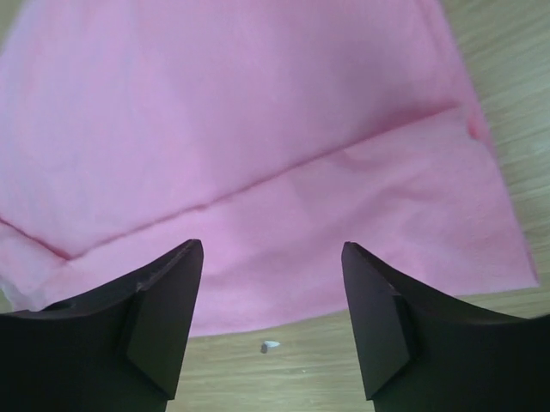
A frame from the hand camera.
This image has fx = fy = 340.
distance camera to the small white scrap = 30 centimeters
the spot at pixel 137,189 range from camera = 31 centimeters
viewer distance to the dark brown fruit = no dark brown fruit visible
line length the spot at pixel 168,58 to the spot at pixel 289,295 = 20 centimeters
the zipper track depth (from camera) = no zipper track in view
